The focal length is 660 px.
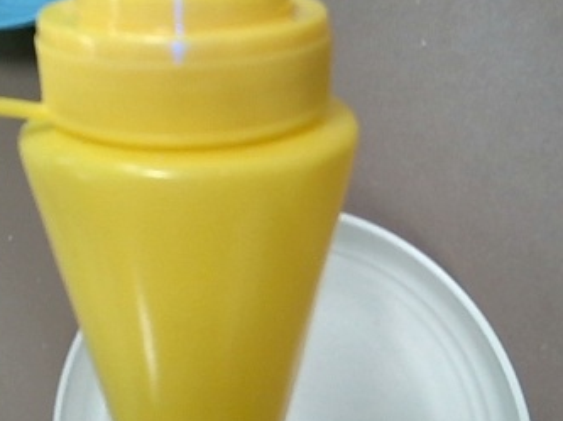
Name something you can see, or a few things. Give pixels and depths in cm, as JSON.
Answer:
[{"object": "yellow squeeze bottle", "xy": [185, 251], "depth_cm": 8.2}]

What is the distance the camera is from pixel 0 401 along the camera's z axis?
1.055ft

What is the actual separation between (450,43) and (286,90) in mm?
216

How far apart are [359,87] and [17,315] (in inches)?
7.95

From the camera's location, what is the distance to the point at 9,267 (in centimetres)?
33.3

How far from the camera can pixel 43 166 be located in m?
0.084

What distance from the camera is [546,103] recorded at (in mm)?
263

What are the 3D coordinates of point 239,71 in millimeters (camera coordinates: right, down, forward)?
(-5, -17, 81)

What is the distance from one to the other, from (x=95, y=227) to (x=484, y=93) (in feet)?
0.729

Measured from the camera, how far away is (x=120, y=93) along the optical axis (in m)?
0.080

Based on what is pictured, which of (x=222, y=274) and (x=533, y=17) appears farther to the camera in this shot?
(x=533, y=17)

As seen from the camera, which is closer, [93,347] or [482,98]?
[93,347]

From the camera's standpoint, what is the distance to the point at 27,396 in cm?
31.7

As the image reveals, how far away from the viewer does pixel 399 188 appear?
27.6 centimetres

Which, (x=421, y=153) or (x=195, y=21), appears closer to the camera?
(x=195, y=21)

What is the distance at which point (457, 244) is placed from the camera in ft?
0.867

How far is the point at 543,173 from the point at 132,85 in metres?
0.216

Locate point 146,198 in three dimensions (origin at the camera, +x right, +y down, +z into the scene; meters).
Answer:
(-0.016, -0.001, 0.080)
